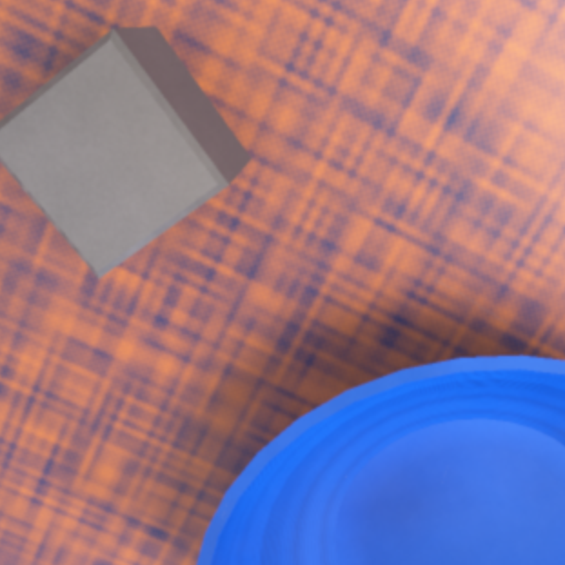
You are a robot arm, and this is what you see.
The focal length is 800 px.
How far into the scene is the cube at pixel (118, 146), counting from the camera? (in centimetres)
15.7
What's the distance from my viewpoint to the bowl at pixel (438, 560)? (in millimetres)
213
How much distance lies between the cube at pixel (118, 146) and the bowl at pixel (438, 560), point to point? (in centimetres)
13.8
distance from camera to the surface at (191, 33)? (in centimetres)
18.3
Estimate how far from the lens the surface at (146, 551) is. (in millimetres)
227
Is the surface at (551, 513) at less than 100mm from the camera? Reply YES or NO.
NO
